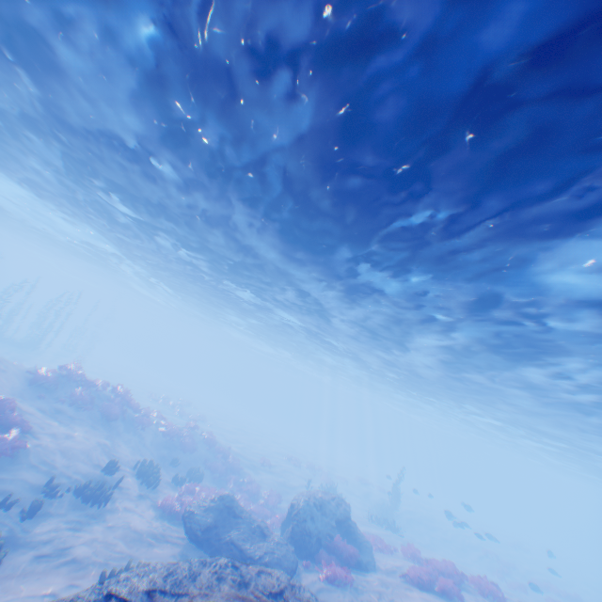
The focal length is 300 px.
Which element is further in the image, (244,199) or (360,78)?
(244,199)

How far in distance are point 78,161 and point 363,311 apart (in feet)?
53.8

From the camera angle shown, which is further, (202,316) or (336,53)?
(202,316)

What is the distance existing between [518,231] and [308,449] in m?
48.5

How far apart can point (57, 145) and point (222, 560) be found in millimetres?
17144

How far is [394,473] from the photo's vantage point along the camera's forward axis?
65.6 metres

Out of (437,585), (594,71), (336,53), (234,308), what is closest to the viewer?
(594,71)

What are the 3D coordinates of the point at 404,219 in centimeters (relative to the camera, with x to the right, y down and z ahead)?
(315, -247, 913)

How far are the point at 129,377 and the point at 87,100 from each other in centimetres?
4356

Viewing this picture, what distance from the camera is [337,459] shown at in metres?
50.9

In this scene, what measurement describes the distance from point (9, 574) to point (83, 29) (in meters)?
14.8

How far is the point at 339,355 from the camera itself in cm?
3397

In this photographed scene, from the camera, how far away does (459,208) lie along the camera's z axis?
7.92m

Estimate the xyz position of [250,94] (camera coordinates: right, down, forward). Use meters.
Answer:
(-1.20, -4.94, 7.20)

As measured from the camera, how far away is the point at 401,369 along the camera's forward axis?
28.3 meters

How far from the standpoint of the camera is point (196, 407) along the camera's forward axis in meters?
42.5

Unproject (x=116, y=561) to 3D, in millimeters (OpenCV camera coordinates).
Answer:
(-6155, 8661, 10023)

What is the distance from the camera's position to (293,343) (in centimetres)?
3906

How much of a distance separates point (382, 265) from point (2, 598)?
15014 millimetres

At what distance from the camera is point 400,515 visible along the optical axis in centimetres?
3459

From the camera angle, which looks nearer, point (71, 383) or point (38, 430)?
point (38, 430)

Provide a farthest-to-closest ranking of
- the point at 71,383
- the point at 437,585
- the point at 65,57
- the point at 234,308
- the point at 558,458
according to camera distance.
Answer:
the point at 558,458 → the point at 234,308 → the point at 71,383 → the point at 437,585 → the point at 65,57

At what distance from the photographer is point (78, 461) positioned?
13.6 metres
